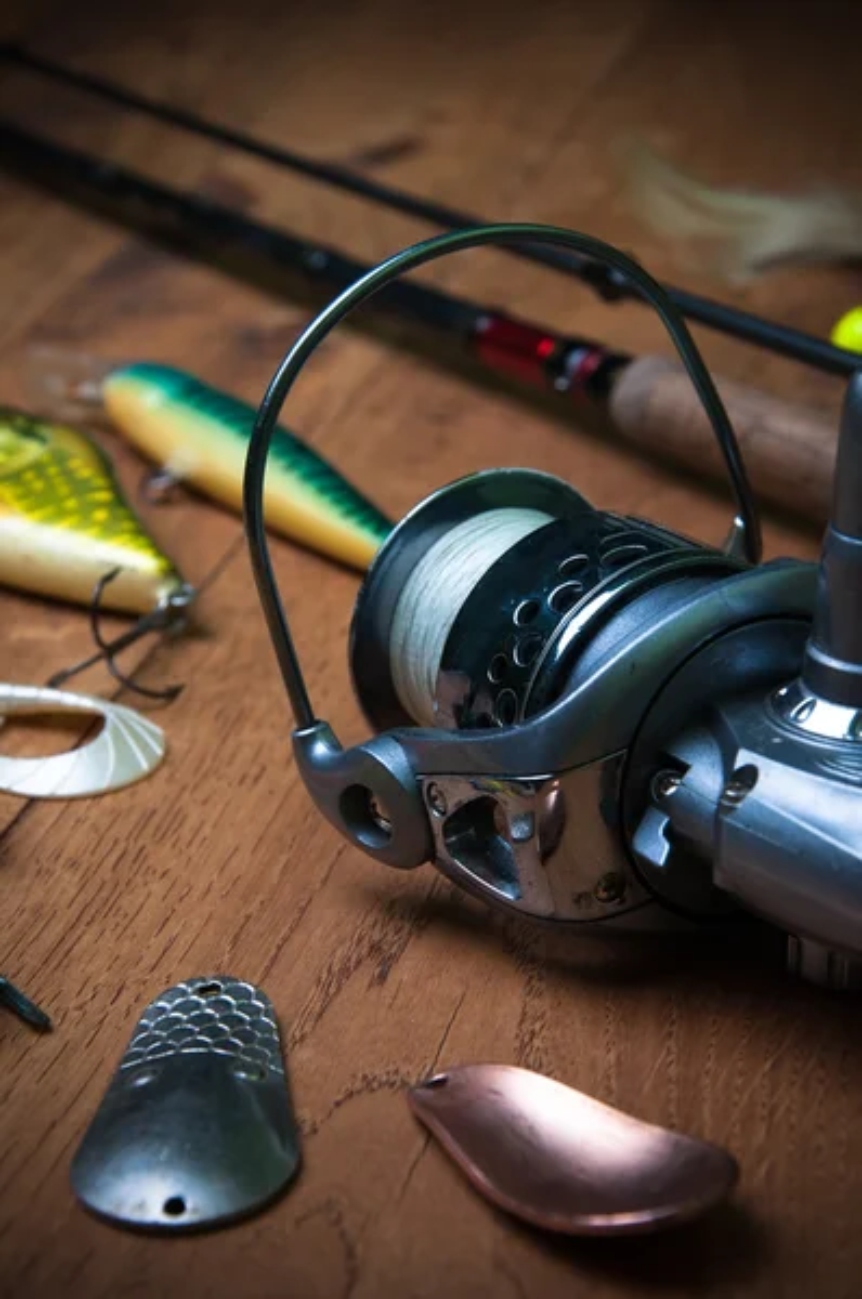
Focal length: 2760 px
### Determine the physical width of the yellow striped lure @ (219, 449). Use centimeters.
about 2.1 centimeters

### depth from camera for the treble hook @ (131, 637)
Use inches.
about 22.2 inches

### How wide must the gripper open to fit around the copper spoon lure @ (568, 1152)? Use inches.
about 0.9 inches

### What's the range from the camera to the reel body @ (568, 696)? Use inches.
about 17.4 inches

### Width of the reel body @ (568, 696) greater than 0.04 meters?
yep

